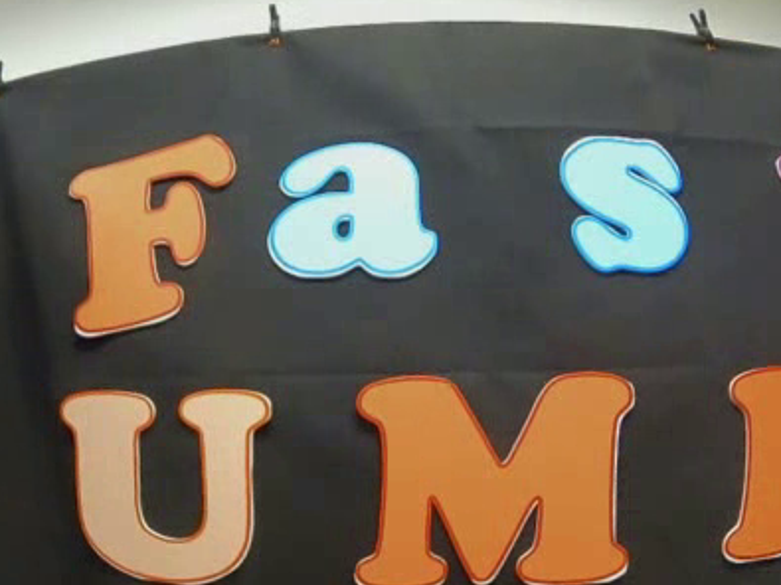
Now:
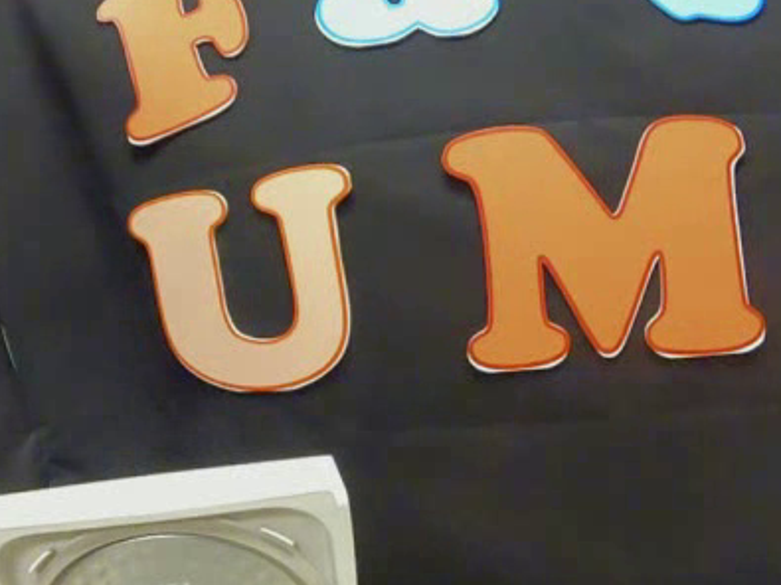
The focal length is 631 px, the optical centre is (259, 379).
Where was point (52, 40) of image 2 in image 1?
[21, 199]
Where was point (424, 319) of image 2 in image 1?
[319, 540]
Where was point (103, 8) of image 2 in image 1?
[77, 183]
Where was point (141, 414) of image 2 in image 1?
[45, 579]
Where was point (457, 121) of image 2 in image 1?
[377, 363]
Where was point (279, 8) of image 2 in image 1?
[238, 222]
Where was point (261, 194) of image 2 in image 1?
[188, 408]
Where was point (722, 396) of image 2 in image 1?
out of view
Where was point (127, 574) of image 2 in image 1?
out of view
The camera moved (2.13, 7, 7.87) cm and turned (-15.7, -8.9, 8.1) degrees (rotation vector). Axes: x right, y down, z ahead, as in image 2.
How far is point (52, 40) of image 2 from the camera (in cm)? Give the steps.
In image 1: (21, 199)
Lens distortion: too large to triangulate
Depth ≈ 86.4 cm
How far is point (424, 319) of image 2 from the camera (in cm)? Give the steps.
In image 1: (319, 540)
Lens distortion: too large to triangulate
Depth ≈ 71.9 cm
